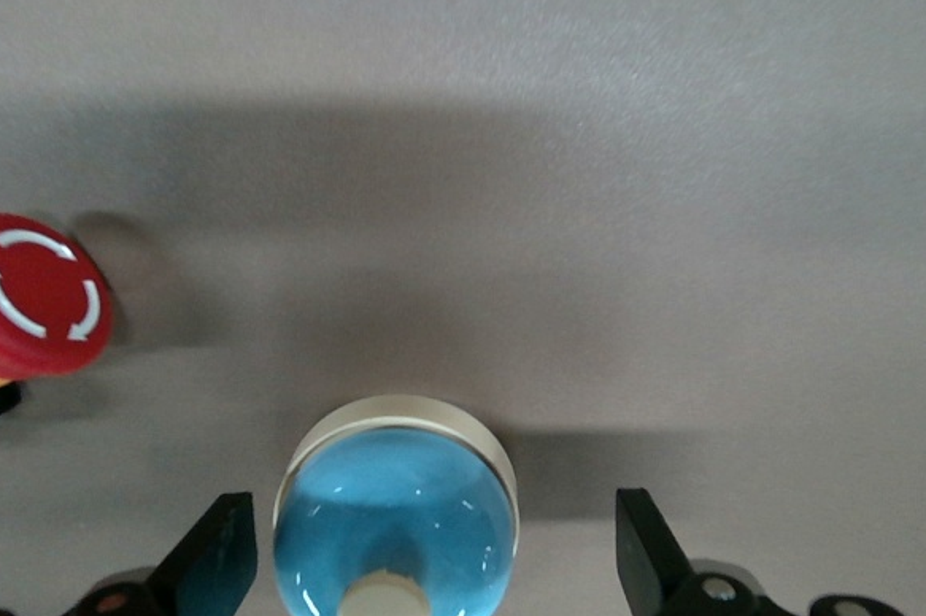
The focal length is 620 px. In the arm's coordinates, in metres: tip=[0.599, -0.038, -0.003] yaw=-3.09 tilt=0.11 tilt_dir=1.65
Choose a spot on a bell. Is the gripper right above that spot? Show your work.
Bell: at (397, 537)
Going straight down, the gripper lands at: (434, 502)
Gap right in the picture ~ -0.006 m
Gap up in the picture ~ 0.010 m (measured in the arm's xy plane; from this camera angle, the point appears below the landing spot)
Picture right, in the arm's axes = (cos(yaw), sin(yaw)) = (cos(-3.09), sin(-3.09)) = (-0.999, -0.052)
Picture up, in the arm's axes = (-sin(yaw), cos(yaw)) = (0.052, -0.999)
Move = gap right * picture right + gap up * picture up = -0.006 * (-0.999, -0.052) + 0.010 * (0.052, -0.999) = (0.007, -0.010) m
Target = tip + move = (0.599, -0.038) + (0.007, -0.010) = (0.606, -0.048) m
Length of the move = sqrt(0.007**2 + (-0.010)**2) = 0.012 m
Lined up (within 0.02 m)? 0.012 < 0.02, so yes
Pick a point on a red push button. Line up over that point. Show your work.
Red push button: at (29, 294)
Going straight down, the gripper lands at: (434, 502)
Gap right in the picture ~ -0.084 m
Gap up in the picture ~ 0.063 m
Picture right, in the arm's axes = (cos(yaw), sin(yaw)) = (cos(-3.09), sin(-3.09)) = (-0.999, -0.052)
Picture up, in the arm's axes = (-sin(yaw), cos(yaw)) = (0.052, -0.999)
Move = gap right * picture right + gap up * picture up = -0.084 * (-0.999, -0.052) + 0.063 * (0.052, -0.999) = (0.087, -0.059) m
Target = tip + move = (0.599, -0.038) + (0.087, -0.059) = (0.686, -0.097) m
Length of the move = sqrt(0.087**2 + (-0.059)**2) = 0.105 m
Lined up before the move (within 0.02 m)? 0.105 >= 0.02, so no
